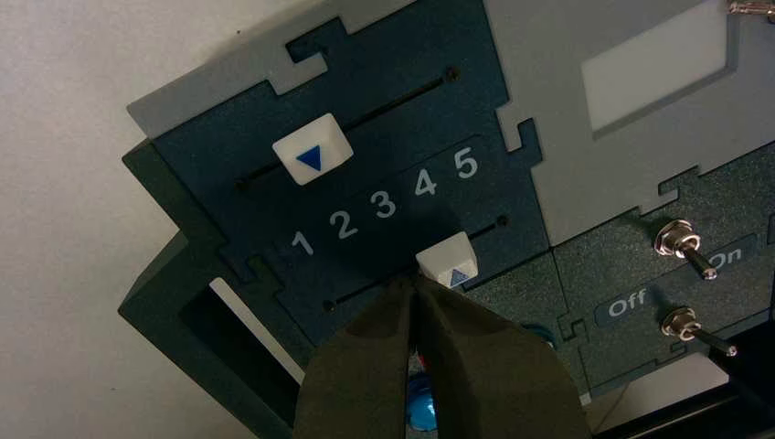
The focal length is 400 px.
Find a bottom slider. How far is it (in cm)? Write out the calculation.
Position in the image: (446, 262)
Edges: (438, 242), (460, 285)
Size in the image = √((460 - 438)² + (285 - 242)²) = 48 px
True size ≈ 1.6 cm
Distance = focal length · true size / size in the image = 400 · 1.6 / 48 = 13.3 cm
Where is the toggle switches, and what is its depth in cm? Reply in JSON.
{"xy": [680, 241], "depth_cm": 15.5}
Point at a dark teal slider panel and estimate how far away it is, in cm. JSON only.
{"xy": [228, 137], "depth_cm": 11.1}
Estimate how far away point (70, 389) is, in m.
0.250
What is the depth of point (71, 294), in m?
0.219
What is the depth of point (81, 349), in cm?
23.7
